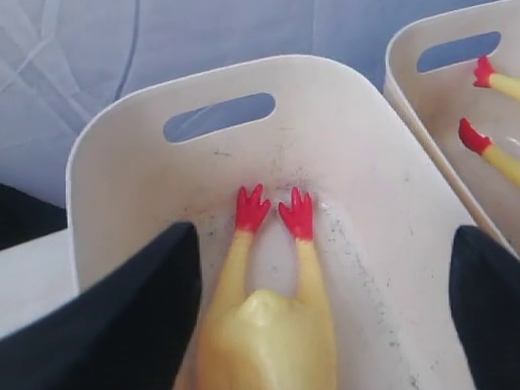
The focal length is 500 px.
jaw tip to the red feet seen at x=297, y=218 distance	27 centimeters
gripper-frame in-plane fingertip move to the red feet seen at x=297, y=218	left 2 centimeters, down 13 centimeters
